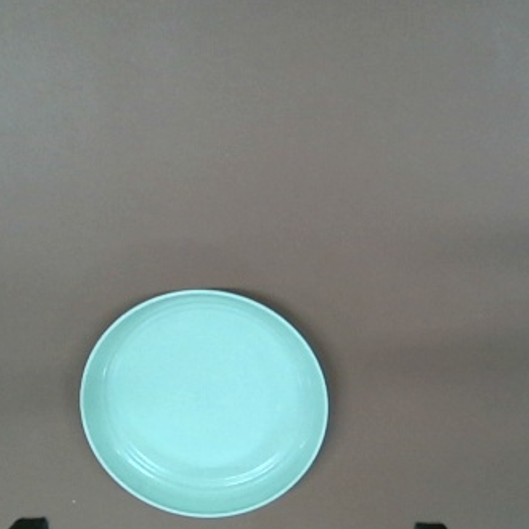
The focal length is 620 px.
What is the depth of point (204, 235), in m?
0.479
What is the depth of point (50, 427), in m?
0.528
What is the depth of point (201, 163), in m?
0.463
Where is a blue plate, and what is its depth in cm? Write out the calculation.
Location: (204, 389)
Edge pixels: (80, 403), (327, 403)
Size in pixels = 327 − 80 = 247 px
Real size ≈ 19.8 cm
Distance = focal length × real size / size in pixels = 620 × 19.8 / 247 = 49.7 cm
